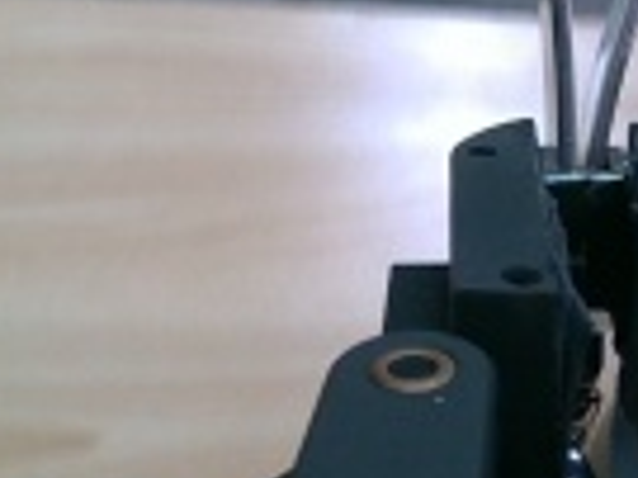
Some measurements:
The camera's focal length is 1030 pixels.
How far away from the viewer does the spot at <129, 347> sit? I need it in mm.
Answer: 280 millimetres
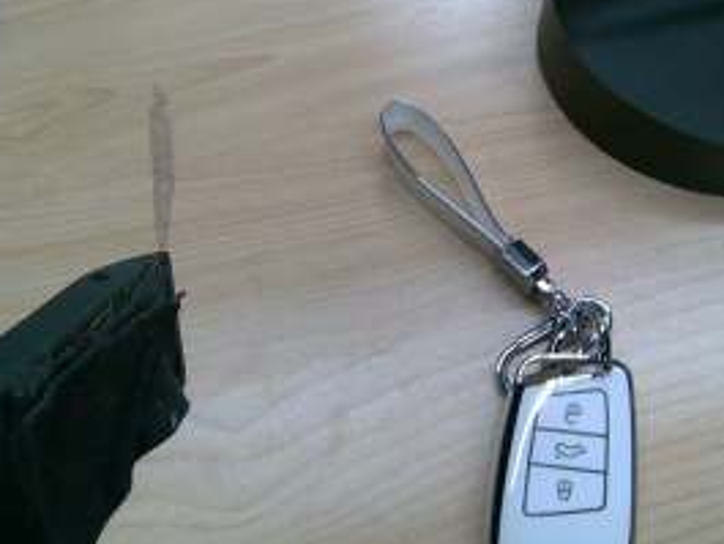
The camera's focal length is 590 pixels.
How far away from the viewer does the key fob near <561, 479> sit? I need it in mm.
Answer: 166 millimetres
